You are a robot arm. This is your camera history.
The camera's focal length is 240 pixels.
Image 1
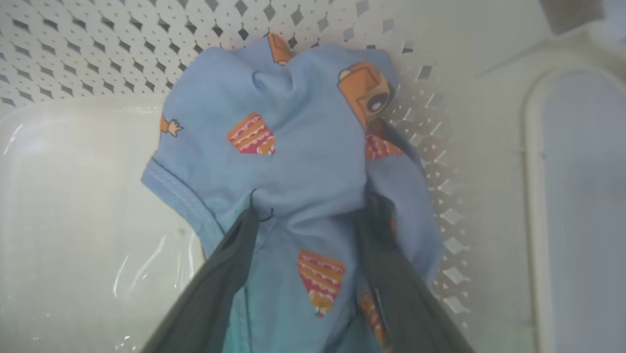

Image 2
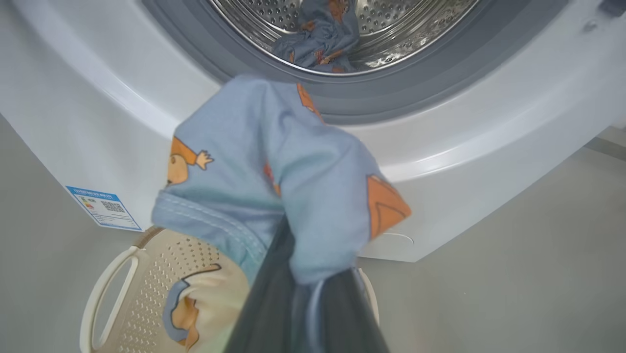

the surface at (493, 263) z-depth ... 54.1 cm.
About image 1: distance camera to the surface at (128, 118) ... 15.8 cm.
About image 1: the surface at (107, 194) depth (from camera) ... 15.6 cm.
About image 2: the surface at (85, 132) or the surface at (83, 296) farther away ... The surface at (83, 296).
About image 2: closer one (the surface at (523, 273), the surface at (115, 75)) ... The surface at (115, 75).
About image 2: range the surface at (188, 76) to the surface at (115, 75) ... 5.8 cm.
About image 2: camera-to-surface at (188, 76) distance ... 20.1 cm.
